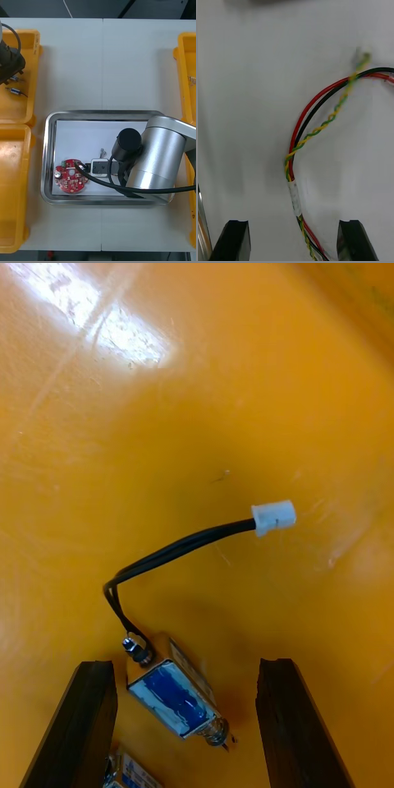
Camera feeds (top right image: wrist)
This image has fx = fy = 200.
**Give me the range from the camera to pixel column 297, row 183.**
About 11.5 centimeters

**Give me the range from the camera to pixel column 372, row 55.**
About 9.2 centimeters

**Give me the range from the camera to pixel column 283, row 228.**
About 12.6 centimeters

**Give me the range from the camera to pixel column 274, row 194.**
About 11.8 centimeters

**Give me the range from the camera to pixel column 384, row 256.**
About 13.3 centimeters

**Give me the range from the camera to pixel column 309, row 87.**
About 9.7 centimeters

